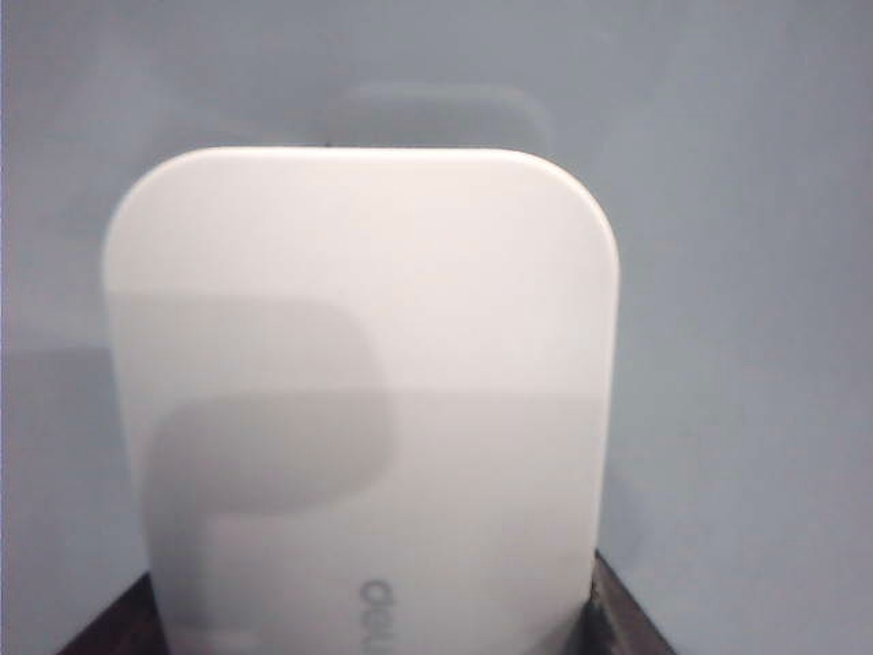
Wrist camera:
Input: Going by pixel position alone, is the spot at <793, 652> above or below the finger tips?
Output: In the photo, the spot at <793, 652> is below the finger tips.
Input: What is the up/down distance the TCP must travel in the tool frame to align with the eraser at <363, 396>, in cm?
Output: In the gripper frame, the vertical correction needed to align with the eraser at <363, 396> is 3.0 cm up.
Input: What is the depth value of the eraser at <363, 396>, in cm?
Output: The camera is separated from the eraser at <363, 396> by 8.3 cm.
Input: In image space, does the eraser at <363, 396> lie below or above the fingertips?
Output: In the camera image, the eraser at <363, 396> is above the fingertips.
